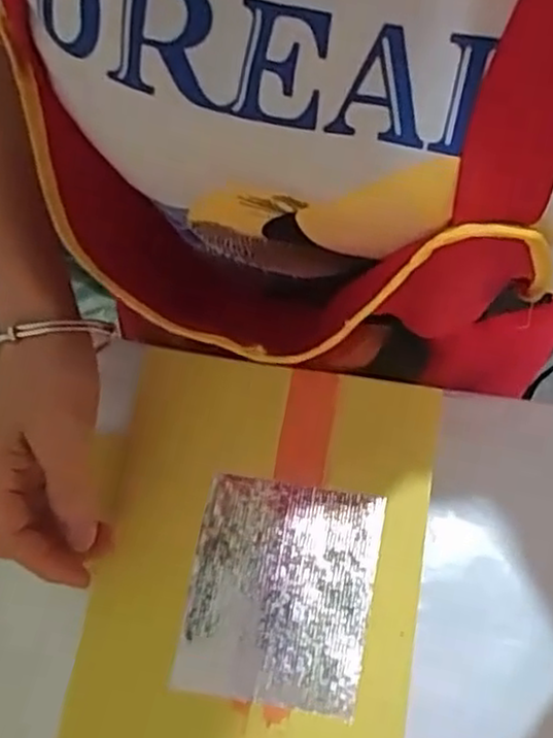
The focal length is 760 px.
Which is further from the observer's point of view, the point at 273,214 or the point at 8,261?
the point at 8,261

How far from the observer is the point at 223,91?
0.205 meters

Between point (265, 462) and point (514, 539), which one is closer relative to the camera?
point (265, 462)

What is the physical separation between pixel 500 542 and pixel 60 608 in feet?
1.134

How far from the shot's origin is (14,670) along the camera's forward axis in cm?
56.1

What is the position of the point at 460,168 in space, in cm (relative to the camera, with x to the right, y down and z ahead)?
(4.9, -5.3, 20.0)

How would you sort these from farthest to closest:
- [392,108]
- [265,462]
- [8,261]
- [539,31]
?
[265,462]
[8,261]
[392,108]
[539,31]

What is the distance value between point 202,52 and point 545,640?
34.4 cm

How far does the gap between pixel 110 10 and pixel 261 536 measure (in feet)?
0.826

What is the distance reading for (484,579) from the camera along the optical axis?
42.3cm

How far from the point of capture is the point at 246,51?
0.657ft

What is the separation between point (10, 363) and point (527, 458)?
29.0 centimetres

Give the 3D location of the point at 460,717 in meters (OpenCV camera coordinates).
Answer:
(0.099, 0.188, 0.394)

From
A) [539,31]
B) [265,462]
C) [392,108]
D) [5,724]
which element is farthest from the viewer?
[5,724]

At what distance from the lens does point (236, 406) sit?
39.8 centimetres

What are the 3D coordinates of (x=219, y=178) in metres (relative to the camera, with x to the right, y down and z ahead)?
(-0.016, -0.055, 0.224)

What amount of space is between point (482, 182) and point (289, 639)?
0.247 meters

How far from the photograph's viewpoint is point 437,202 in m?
0.210

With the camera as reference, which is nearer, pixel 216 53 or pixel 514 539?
pixel 216 53

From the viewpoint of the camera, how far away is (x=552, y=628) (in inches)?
15.76

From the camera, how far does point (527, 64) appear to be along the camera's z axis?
0.176 m

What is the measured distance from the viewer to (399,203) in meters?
0.216

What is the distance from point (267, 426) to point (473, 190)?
0.708 ft
